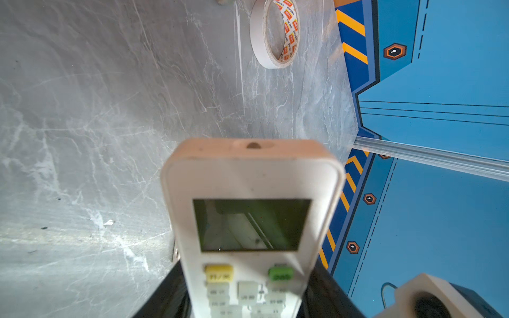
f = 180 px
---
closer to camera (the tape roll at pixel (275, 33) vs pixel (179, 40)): pixel (179, 40)
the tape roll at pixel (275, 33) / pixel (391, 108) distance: 52.3 centimeters
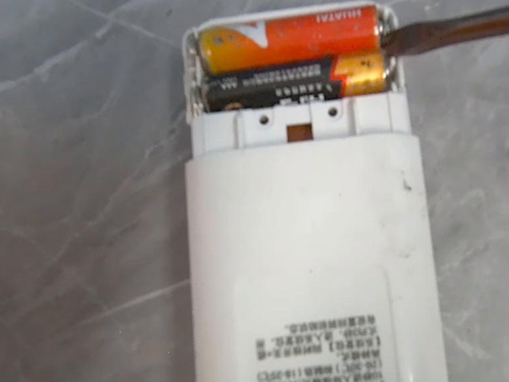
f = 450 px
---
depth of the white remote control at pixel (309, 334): 8.7 centimeters
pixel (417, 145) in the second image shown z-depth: 9.6 centimeters
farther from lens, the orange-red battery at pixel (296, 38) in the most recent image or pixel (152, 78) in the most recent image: pixel (152, 78) in the most recent image
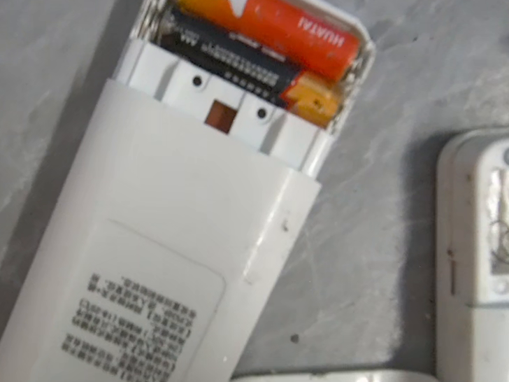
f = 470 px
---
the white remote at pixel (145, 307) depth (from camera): 10.4 centimeters
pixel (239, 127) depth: 10.9 centimeters
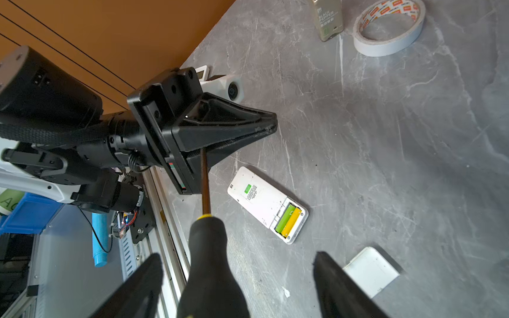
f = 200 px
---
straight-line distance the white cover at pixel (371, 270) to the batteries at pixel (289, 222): 10.4 centimeters
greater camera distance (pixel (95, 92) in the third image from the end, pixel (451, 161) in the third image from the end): pixel (95, 92) in the third image from the end
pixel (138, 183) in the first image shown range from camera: 19.2 centimeters
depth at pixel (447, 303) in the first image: 10.4 centimeters
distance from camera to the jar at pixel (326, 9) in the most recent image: 34.1 centimeters
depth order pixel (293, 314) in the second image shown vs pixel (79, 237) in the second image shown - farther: pixel (79, 237) in the second image shown
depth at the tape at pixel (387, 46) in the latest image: 31.8 centimeters
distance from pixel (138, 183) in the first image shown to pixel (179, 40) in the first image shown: 14.9 centimeters
